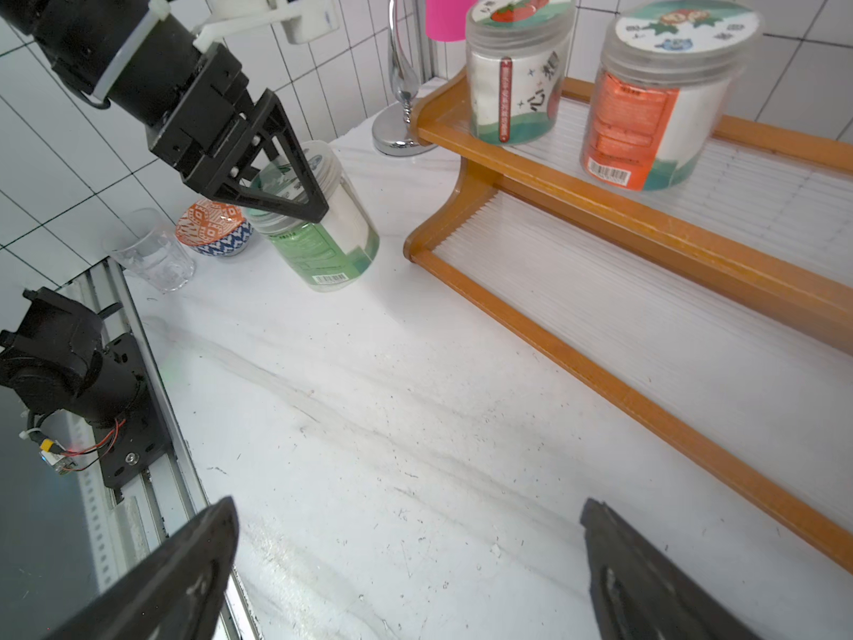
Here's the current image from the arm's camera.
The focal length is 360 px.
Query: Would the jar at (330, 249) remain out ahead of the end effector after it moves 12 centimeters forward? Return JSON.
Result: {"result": true}
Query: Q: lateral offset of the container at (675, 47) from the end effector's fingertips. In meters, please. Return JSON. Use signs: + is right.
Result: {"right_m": 0.155}
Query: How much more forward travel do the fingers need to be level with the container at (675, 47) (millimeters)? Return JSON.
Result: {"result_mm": 191}
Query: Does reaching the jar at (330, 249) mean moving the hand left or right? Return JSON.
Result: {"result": "left"}
